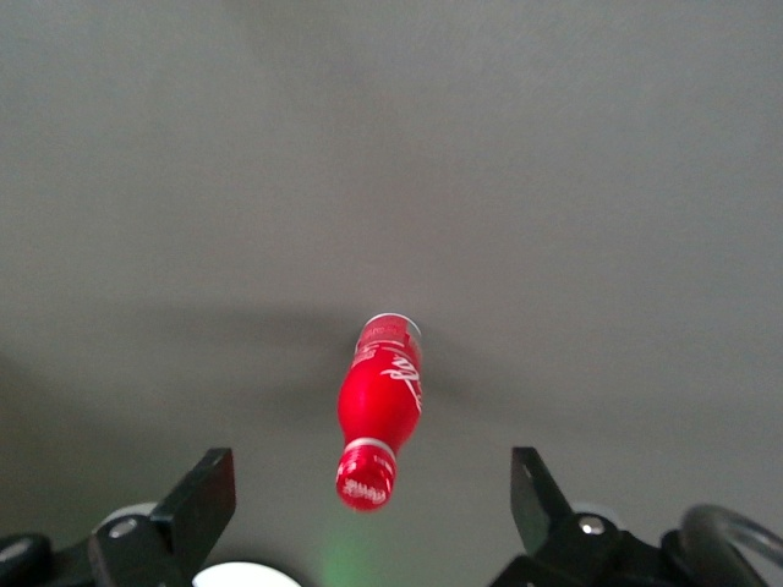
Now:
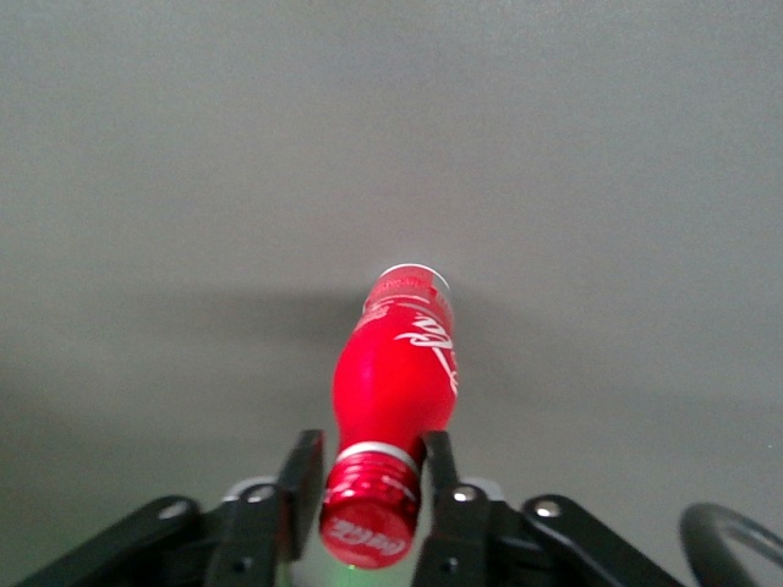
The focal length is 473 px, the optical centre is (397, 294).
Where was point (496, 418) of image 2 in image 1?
[457, 435]
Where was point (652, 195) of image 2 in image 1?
[572, 269]
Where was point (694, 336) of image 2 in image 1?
[607, 373]
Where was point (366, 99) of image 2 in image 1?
[361, 196]
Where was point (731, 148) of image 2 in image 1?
[626, 237]
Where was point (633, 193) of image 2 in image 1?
[557, 267]
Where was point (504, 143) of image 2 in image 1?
[462, 230]
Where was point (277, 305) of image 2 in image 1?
[288, 345]
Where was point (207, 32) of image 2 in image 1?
[244, 145]
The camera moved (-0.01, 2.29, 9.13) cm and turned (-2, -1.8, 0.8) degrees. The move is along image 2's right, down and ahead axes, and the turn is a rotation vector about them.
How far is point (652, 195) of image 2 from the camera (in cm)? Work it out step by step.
Same point in image 1: (572, 269)
Lens distortion: small
Corrected for the turn = (572, 269) rotated by (2, 1.8, -0.8) degrees = (589, 249)
Shift in x = 589 - 652 = -63 px
Pixels from centre = 589 - 397 = 192 px
Depth = (focal length · move right - pixels from centre · move ahead) / shift = (473 · (-0.01) - 192 · 9.13) / (-63) = (-4.73 - 1752.96) / (-63) = -1757.69 / (-63) = 27.9 cm
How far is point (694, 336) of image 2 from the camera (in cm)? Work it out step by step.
Same point in image 1: (607, 373)
Lens distortion: small
Corrected for the turn = (607, 373) rotated by (2, 1.8, -0.8) degrees = (625, 354)
Shift in x = 625 - 694 = -69 px
Pixels from centre = 625 - 397 = 228 px
Depth = (focal length · move right - pixels from centre · move ahead) / shift = (473 · (-0.01) - 228 · 9.13) / (-69) = (-4.73 - 2081.64) / (-69) = -2086.37 / (-69) = 30.2 cm
